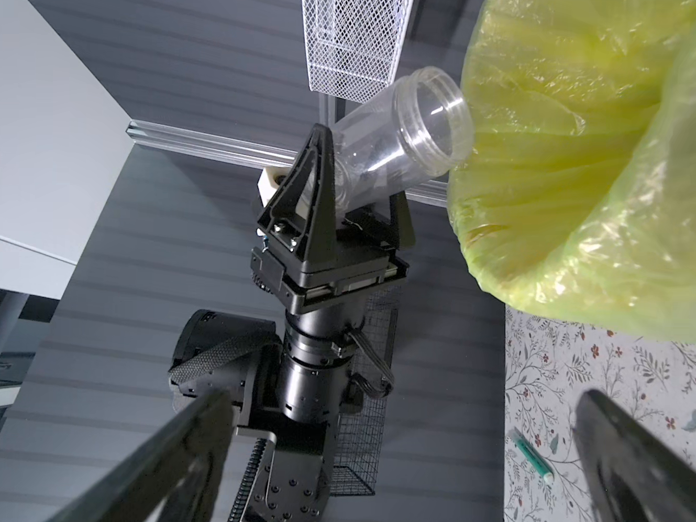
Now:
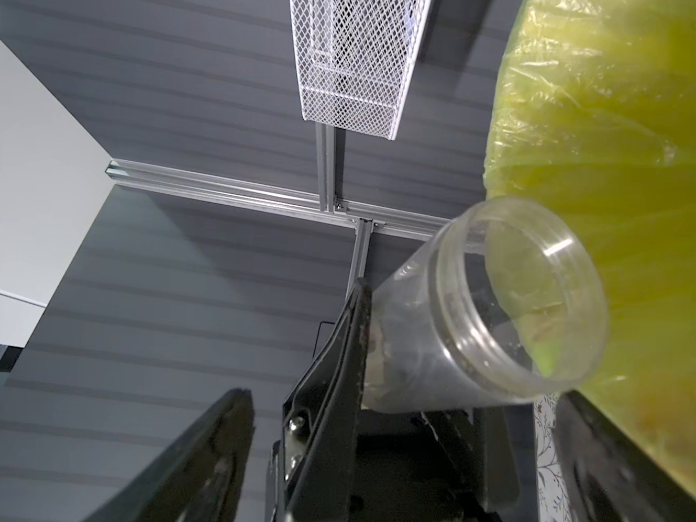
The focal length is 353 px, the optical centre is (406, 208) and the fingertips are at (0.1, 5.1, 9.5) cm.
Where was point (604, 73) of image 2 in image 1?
[538, 64]
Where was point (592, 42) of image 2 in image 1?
[530, 41]
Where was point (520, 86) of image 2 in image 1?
[479, 71]
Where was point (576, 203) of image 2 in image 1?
[514, 162]
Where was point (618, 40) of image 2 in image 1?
[548, 40]
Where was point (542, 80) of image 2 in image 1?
[494, 68]
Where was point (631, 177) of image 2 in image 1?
[555, 142]
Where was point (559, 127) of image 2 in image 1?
[504, 104]
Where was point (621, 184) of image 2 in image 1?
[547, 148]
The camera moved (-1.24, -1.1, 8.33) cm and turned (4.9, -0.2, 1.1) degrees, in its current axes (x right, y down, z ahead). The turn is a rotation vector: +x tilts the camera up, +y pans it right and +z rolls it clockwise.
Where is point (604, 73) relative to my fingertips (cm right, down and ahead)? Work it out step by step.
Match in image 1: (538, 64)
Lens distortion: small
With the camera's turn undone = (538, 64) rotated by (-4.9, 0.2, -1.1) degrees = (533, 96)
Shift in x = 533 − 604 = -71 px
Pixels from centre = 533 − 406 = 127 px
Depth = (focal length × move right − pixels from centre × move ahead) ÷ shift = (353 × (-1.24) − 127 × 8.33) ÷ (-71) = (-437.72 − 1057.91) ÷ (-71) = -1495.63 ÷ (-71) = 21.1 cm
Right of the camera ≈ 11.9 cm
Down from the camera ≈ -7.6 cm
Offset = (right, down, depth) − fingertips = (11.9, -7.6, 21.1) − (0.1, 5.1, 9.5) = (11.8, -12.7, 11.6) cm
Would closing now pinch that exact spot? no
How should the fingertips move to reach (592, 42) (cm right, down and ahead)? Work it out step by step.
Match in image 1: (530, 41)
Lens distortion: small
With the camera's turn undone = (530, 41) rotated by (-4.9, 0.2, -1.1) degrees = (524, 74)
Shift in x = 524 − 592 = -68 px
Pixels from centre = 524 − 406 = 118 px
Depth = (focal length × move right − pixels from centre × move ahead) ÷ shift = (353 × (-1.24) − 118 × 8.33) ÷ (-68) = (-437.72 − 982.94) ÷ (-68) = -1420.66 ÷ (-68) = 20.9 cm
Right of the camera ≈ 11.1 cm
Down from the camera ≈ -9.2 cm
Offset = (right, down, depth) − fingertips = (11.1, -9.2, 20.9) − (0.1, 5.1, 9.5) = (11.0, -14.3, 11.4) cm
Would closing now pinch that exact spot? no
